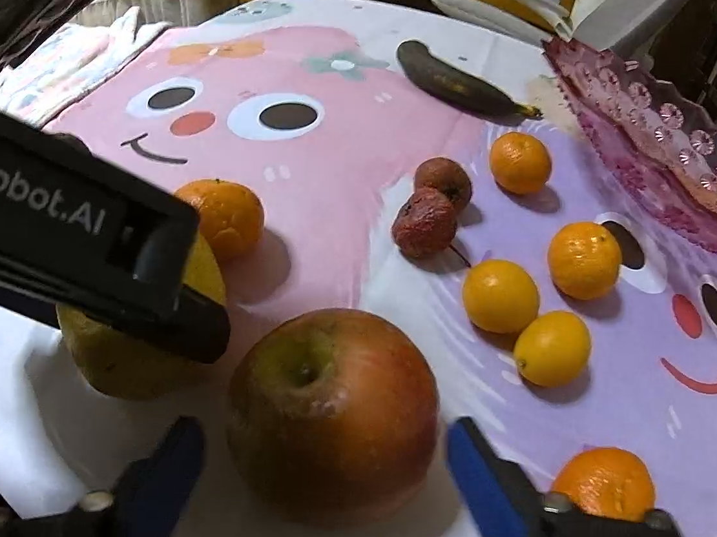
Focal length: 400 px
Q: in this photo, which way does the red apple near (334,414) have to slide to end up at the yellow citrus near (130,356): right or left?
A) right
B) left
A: B)
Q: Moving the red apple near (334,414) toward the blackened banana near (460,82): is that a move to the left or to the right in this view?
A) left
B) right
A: B)
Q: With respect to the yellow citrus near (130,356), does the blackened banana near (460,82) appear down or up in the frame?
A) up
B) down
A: A)
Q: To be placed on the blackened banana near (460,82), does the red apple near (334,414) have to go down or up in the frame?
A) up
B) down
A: A)
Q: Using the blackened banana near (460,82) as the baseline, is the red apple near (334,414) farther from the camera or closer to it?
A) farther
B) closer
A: B)
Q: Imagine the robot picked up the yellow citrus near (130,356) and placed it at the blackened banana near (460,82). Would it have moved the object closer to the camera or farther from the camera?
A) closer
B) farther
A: B)
